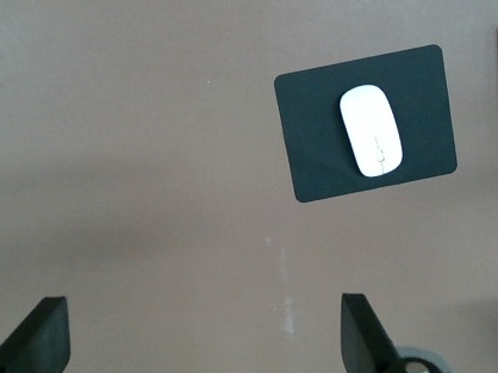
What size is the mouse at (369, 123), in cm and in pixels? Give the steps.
True size ≈ 11.3 cm
Edges: (358, 86), (385, 173)
Size in the image = sqrt((385 - 358)^2 + (173 - 86)^2) = 91 px
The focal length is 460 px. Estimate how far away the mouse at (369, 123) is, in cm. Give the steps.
Distance = focal length * true size / size in the image = 460 * 11.3 / 91 = 57.1 cm
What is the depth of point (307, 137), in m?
0.566
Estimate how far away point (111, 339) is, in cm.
60.1
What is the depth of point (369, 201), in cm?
57.9
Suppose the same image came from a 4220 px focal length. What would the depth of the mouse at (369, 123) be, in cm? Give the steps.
Distance = focal length * true size / size in the image = 4220 * 11.3 / 91 = 524.0 cm
